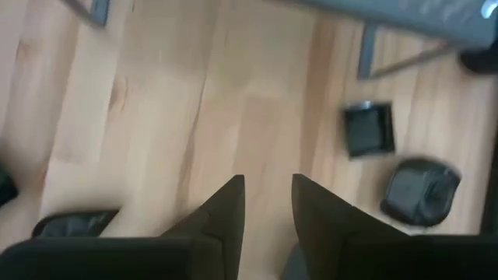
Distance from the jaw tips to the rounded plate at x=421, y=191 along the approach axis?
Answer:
0.156 m.
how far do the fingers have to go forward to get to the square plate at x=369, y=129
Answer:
0.190 m.
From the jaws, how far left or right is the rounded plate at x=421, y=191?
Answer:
0.192 m right.
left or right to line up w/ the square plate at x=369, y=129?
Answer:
Right.
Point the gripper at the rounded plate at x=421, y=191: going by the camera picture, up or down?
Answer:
Down.
